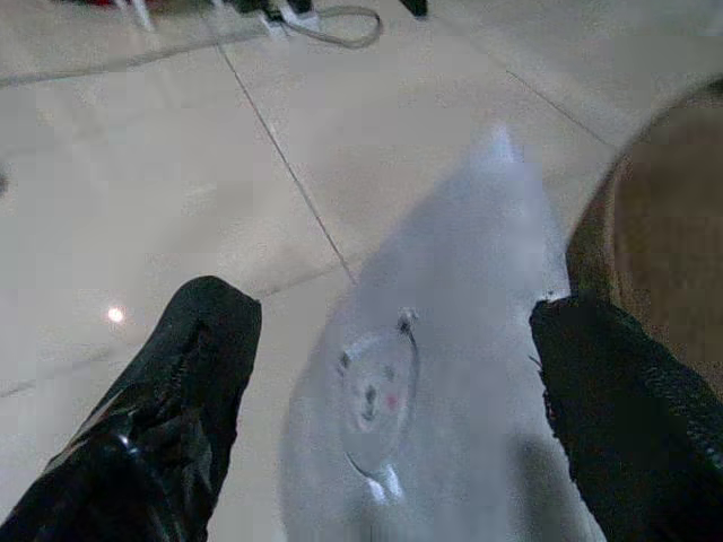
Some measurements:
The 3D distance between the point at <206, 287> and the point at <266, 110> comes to 918 mm.
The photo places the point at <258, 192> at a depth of 810 mm.
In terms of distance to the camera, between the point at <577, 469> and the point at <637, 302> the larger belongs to the point at <637, 302>.
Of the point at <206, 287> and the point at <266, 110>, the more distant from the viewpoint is the point at <266, 110>.
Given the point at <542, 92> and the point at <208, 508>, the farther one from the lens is the point at <542, 92>.
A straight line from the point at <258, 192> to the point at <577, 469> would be 780 mm long.
